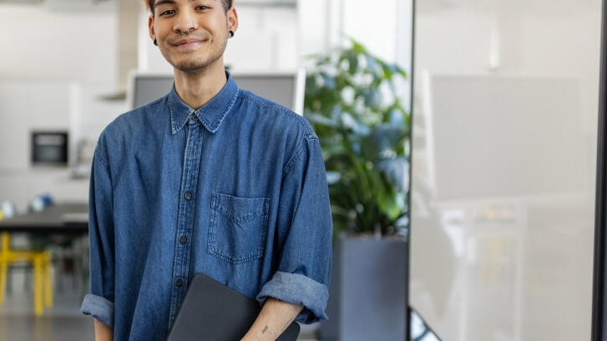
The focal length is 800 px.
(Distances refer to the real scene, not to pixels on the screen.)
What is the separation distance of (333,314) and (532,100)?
3.78 meters

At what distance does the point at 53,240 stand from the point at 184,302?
623 cm

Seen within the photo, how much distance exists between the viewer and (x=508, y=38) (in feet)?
5.65

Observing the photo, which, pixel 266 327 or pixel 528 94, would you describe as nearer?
pixel 266 327

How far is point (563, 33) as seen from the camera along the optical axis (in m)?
1.43

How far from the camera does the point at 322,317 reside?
1.30 meters

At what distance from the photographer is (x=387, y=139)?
4.55 m

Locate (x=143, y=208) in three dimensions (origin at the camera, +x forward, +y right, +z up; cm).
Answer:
(135, -27, -6)

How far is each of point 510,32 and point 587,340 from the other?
699 mm

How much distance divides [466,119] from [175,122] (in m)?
0.93

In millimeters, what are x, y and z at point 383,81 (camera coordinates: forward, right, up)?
(5173, 506, 566)

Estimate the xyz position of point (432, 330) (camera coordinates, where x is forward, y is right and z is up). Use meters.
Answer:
(2.29, 0.37, -0.46)

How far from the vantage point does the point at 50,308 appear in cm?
633

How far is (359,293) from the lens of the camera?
15.2ft

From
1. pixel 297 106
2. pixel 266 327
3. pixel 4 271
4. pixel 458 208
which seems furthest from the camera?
pixel 4 271

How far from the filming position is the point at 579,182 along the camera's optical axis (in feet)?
4.42

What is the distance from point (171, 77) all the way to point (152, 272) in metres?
3.45

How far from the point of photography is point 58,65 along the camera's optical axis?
1218 centimetres

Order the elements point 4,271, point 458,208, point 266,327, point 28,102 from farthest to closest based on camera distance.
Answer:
point 28,102, point 4,271, point 458,208, point 266,327

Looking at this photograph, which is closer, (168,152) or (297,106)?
(168,152)

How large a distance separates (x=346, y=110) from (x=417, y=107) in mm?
2333

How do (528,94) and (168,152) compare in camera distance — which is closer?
(168,152)

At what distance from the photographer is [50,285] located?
6.73m
